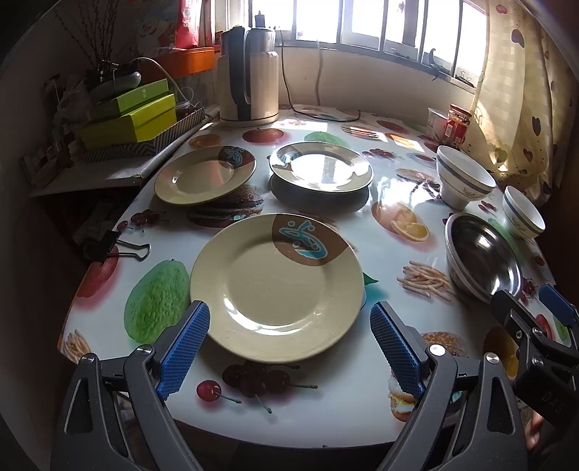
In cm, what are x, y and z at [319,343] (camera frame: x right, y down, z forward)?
(2.3, 7.2, 14.7)

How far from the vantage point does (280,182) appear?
0.963 feet

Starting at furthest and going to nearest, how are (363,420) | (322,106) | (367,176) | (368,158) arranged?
(322,106)
(368,158)
(367,176)
(363,420)

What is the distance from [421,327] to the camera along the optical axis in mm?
162

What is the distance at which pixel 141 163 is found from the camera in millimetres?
356

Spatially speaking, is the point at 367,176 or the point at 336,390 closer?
the point at 336,390

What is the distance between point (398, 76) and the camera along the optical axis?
504 mm

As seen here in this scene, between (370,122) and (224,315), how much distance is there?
0.595m

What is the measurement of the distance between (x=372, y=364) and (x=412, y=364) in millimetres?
99

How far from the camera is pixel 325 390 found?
133mm

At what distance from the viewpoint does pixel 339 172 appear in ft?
1.017

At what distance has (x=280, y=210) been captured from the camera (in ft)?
0.840

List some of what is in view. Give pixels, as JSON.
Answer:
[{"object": "electric kettle", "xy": [249, 86]}, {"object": "steel bowl", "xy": [483, 257]}]

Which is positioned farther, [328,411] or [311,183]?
[311,183]

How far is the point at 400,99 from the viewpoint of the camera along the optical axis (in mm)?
557

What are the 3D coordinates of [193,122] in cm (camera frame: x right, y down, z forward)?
(-24.1, -30.7, 47.0)

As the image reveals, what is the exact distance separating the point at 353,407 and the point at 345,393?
1.3 cm

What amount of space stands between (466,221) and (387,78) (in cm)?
60.2
